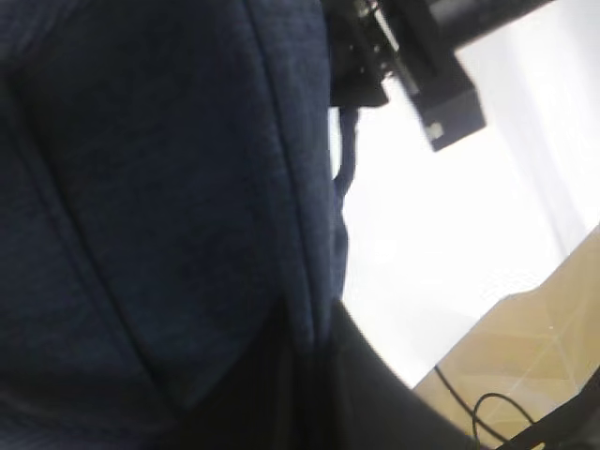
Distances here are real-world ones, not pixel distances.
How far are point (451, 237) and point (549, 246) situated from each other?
0.130 metres

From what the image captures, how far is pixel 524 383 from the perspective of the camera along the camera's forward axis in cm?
152.1

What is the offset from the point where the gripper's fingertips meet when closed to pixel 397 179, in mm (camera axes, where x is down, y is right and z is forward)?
(-56, 74, 243)

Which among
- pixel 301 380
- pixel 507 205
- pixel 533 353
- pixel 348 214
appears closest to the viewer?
pixel 301 380

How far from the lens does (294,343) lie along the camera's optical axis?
0.092 m

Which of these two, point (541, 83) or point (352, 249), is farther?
point (541, 83)

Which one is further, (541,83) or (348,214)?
(541,83)

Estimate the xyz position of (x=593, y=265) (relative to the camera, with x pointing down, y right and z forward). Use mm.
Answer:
(199, 1044, 1655)

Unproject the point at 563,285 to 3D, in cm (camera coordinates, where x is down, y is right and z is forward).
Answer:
(25.8, 90.0, 158.8)

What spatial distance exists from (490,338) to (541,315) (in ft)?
0.781

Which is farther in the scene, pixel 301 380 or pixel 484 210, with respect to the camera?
pixel 484 210

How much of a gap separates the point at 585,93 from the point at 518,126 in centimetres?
10.2

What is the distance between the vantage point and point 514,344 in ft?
4.900

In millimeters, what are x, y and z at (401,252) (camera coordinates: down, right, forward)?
(34, 82, 370)

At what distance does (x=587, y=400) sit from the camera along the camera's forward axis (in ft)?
1.602

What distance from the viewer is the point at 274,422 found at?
0.067 m

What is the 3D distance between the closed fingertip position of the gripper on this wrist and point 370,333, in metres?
0.255

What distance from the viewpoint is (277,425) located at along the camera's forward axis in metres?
0.066

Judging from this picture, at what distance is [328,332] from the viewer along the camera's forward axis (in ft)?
0.317

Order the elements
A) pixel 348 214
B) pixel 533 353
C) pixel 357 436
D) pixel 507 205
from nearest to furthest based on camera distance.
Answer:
pixel 357 436, pixel 348 214, pixel 507 205, pixel 533 353

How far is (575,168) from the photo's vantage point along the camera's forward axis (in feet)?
1.523

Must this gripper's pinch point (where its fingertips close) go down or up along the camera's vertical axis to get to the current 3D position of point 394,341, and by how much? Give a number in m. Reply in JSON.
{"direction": "down", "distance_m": 0.075}

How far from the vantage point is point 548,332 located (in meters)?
1.568

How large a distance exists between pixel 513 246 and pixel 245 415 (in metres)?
0.415

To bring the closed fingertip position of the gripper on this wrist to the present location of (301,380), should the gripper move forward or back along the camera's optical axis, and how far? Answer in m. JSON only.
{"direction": "back", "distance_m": 0.037}

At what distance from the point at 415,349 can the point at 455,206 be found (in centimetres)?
12.4

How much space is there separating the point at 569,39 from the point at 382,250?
0.286 m
